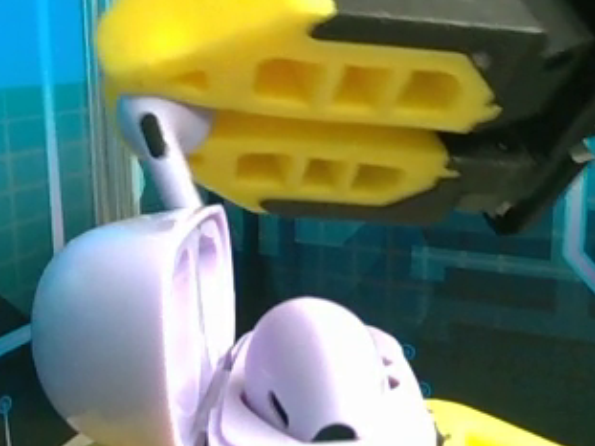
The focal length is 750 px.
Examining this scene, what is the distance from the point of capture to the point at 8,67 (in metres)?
0.723

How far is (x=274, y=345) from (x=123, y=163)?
0.806m

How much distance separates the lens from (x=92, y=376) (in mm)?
66

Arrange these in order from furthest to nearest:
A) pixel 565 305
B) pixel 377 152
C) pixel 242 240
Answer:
1. pixel 242 240
2. pixel 565 305
3. pixel 377 152

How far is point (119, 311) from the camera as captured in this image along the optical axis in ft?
0.216

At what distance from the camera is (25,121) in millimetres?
751

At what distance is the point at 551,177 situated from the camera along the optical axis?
16.4 cm

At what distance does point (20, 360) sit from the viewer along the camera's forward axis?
0.781m

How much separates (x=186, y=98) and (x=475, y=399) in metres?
0.695

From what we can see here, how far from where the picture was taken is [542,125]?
141 millimetres

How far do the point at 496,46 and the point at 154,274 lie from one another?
70mm

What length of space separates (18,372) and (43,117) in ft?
0.864

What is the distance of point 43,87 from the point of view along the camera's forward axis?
2.516 feet

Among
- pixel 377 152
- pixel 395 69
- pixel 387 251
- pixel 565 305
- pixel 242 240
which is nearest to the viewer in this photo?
pixel 395 69

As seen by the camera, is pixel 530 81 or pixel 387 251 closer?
pixel 530 81

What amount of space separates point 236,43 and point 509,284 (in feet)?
2.127

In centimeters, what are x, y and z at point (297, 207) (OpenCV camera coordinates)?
(0.0, -0.3, 14.9)

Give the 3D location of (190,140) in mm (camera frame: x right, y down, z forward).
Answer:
(-18, -14, 124)

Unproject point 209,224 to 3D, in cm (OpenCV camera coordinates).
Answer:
(-1.0, 0.0, 8.4)

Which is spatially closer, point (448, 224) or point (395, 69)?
point (395, 69)

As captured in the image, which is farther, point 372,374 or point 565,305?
point 565,305

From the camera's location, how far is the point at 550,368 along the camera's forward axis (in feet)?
2.352
